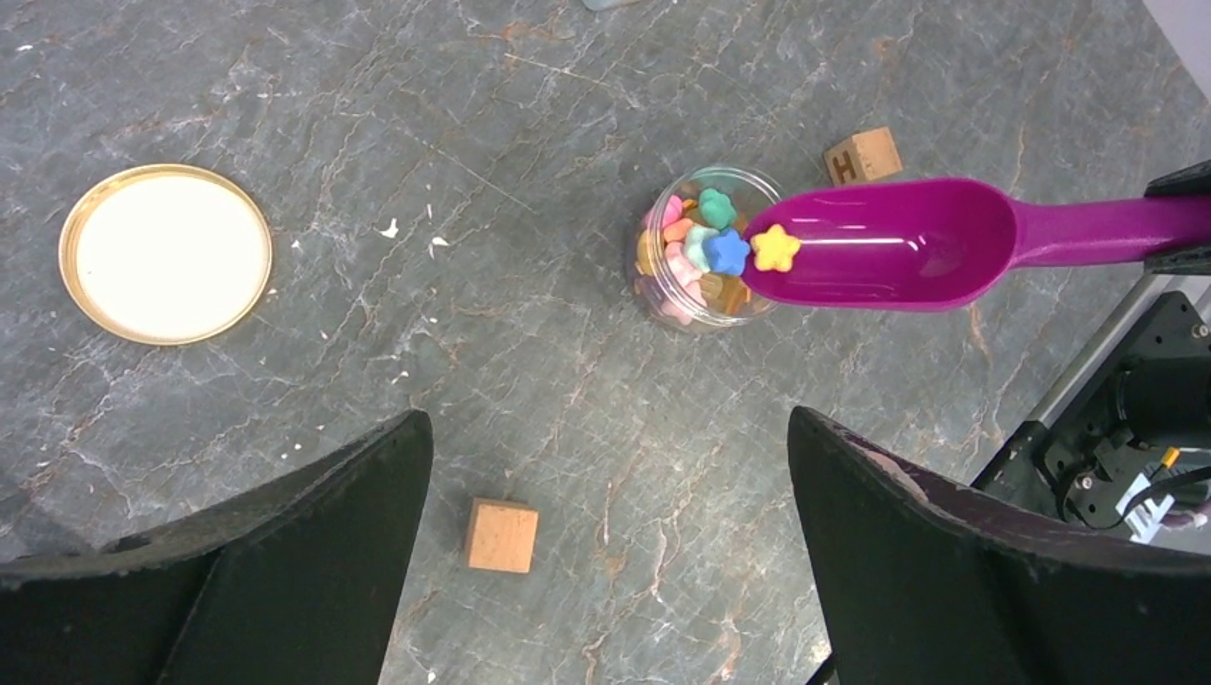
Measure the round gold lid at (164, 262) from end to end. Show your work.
Physical size ~ 8.6 cm
Edge pixels: (164, 164), (164, 344)
Size in pixels = 344 - 164 = 180 px
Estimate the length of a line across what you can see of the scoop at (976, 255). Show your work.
Physical size ~ 5.1 cm
Edge pixels: (976, 181), (976, 297)
Size in pixels = 297 - 181 = 116 px
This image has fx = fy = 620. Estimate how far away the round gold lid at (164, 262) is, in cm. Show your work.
Depth = focal length * physical size / size in pixels = 620 * 8.6 / 180 = 29.6 cm
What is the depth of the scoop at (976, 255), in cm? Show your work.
Depth = focal length * physical size / size in pixels = 620 * 5.1 / 116 = 27.3 cm
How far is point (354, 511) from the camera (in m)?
0.10
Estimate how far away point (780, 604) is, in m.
0.36
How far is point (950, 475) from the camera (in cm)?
40.7
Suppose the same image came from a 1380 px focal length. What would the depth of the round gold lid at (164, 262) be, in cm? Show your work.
Depth = focal length * physical size / size in pixels = 1380 * 8.6 / 180 = 65.9 cm
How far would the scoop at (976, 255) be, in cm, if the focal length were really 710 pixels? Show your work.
Depth = focal length * physical size / size in pixels = 710 * 5.1 / 116 = 31.2 cm
